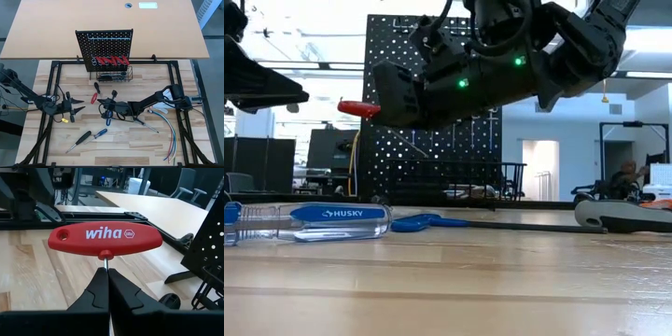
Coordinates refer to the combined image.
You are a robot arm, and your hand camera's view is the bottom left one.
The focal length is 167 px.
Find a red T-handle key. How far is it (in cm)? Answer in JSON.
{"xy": [105, 239], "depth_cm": 10.9}
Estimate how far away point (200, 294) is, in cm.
24.7
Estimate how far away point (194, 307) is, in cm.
24.5
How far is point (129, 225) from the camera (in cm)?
11.5
